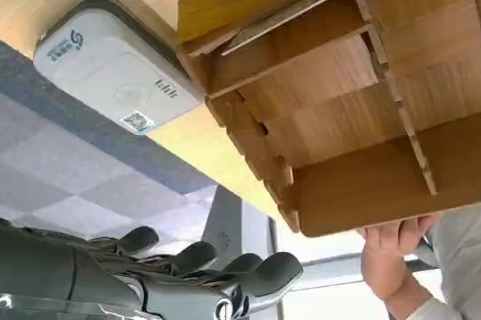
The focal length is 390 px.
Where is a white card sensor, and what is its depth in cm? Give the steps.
Position in the image: (118, 71)
Endpoints: (58, 21), (176, 117)
Span in pixels = sqrt((176 - 58)^2 + (117 - 21)^2) = 152 px
True span ≈ 12.0 cm
Depth = focal length * true span / span in pixels = 390 * 12.0 / 152 = 30.8 cm
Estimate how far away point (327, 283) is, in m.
3.545
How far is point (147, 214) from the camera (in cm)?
255.9
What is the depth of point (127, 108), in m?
0.333
